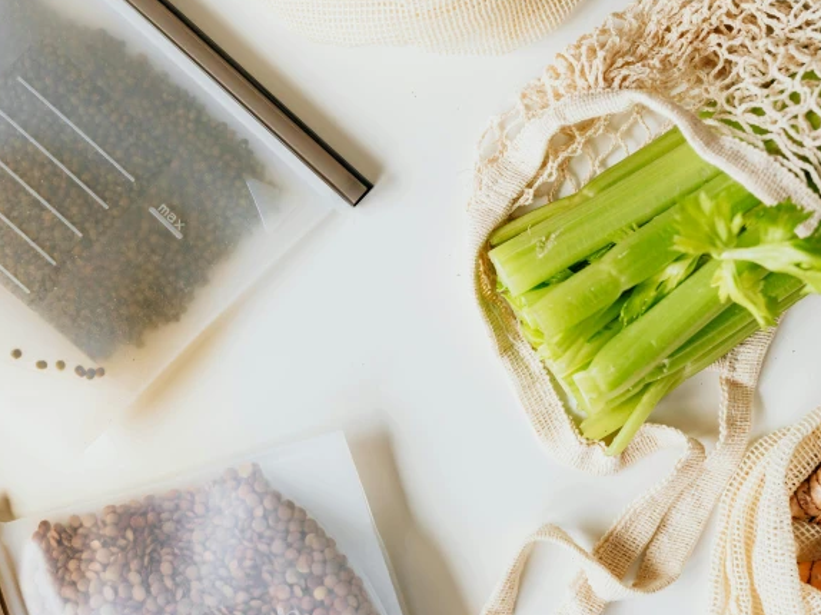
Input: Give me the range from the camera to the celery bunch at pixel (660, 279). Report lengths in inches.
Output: roughly 22.7 in
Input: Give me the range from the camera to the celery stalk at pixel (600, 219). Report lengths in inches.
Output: roughly 23.3 in
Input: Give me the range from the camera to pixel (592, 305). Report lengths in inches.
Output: roughly 22.8 in
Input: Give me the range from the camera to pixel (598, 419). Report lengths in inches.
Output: roughly 24.4 in
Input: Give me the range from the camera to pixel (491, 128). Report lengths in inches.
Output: roughly 25.1 in
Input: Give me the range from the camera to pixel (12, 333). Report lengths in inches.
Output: roughly 25.1 in
